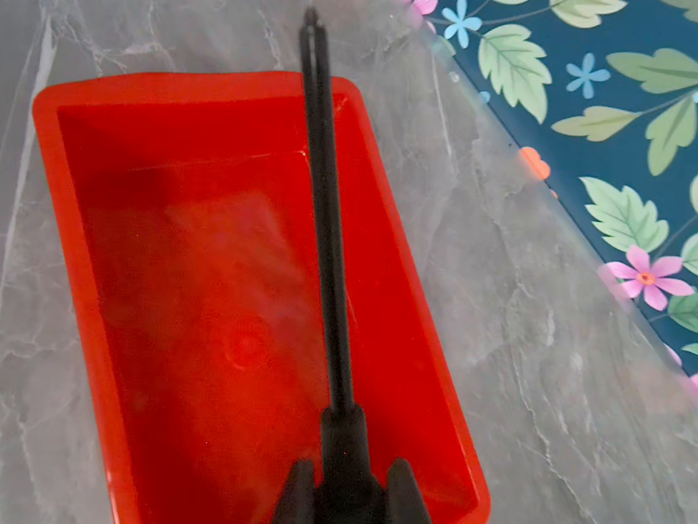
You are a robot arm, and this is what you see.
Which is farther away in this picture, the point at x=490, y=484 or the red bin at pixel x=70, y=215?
The point at x=490, y=484
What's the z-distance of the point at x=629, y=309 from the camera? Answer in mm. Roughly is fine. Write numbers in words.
Three hundred sixty-nine millimetres
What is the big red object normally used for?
Holding or storing things
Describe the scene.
An empty-looking red bin sits on a grey marble-patterned surface, with a long, thin black object extending over it from the bottom edge. A dark blue panel with leaves and colourful flowers fills the top right corner.
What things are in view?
A red rectangular bin, a long black rod-like object, dark gripper jaws and a blue floral panel are on or above a grey marbled surface.
